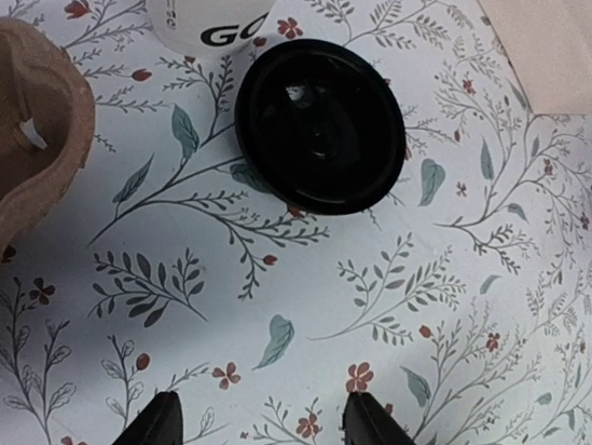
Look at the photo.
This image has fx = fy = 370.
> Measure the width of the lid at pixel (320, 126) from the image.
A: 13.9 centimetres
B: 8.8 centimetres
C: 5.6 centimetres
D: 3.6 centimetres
B
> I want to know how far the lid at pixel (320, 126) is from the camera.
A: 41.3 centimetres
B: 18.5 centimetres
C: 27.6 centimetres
B
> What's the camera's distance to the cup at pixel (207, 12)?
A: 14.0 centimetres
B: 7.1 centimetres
A
